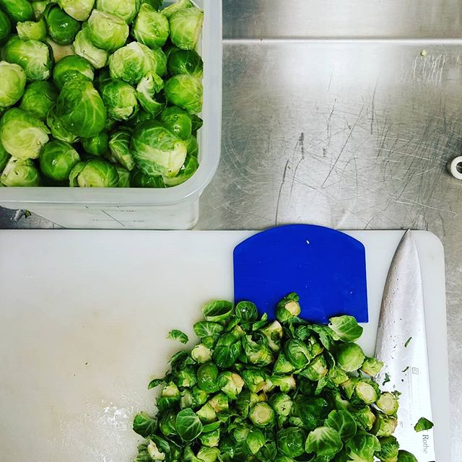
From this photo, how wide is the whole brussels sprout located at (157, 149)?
about 0.048 meters
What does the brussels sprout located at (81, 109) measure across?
about 0.036 meters
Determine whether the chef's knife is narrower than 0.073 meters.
yes
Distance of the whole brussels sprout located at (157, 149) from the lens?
about 0.606 meters
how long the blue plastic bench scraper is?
about 0.121 meters
